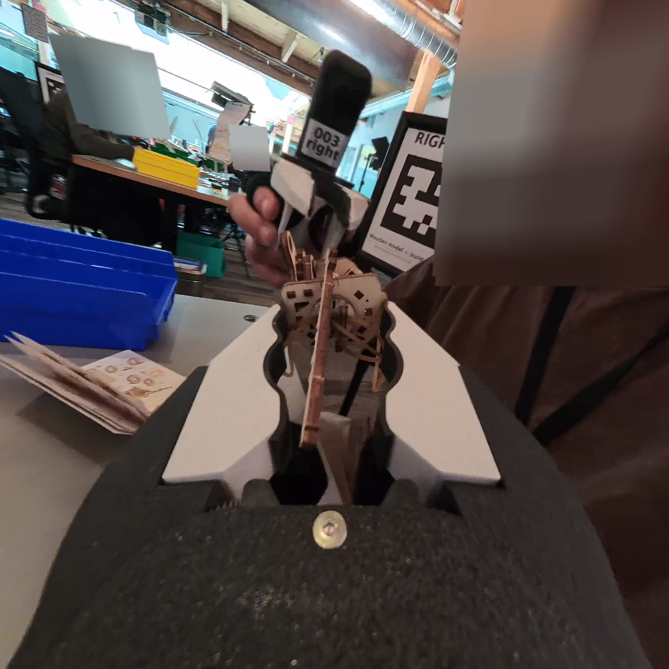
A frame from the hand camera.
Query: Give me the depth of the flat wooden strip @ column 315, row 380. Measure in inches. Reply in plain English.
Result: From where the picture was taken, the flat wooden strip @ column 315, row 380 is about 3.9 inches away.
Query: how far is it the wooden model @ column 356, row 300 to the flat wooden strip @ column 315, row 380
Measure in inches. Reply in plain English.
Result: Between the wooden model @ column 356, row 300 and the flat wooden strip @ column 315, row 380, the distance is 1.8 inches.
Query: How much further from the lens than the wooden model @ column 356, row 300 is pixel column 45, row 353 in inches? Reply in plain English.
Result: The depth offset of pixel column 45, row 353 relative to the wooden model @ column 356, row 300 is 5.7 inches.
